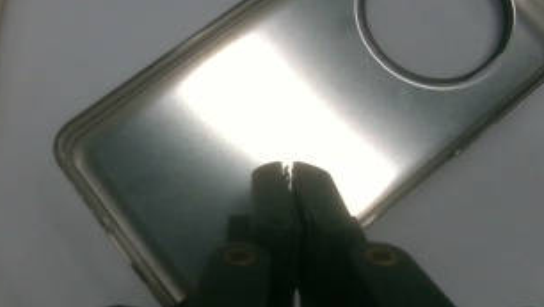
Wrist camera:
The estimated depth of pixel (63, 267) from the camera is 114 millimetres.
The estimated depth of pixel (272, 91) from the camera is 132 millimetres.
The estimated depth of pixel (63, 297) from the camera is 112 millimetres.
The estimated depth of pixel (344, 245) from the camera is 74 millimetres.
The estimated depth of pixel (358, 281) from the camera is 65 millimetres.
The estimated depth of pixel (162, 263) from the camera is 117 millimetres.
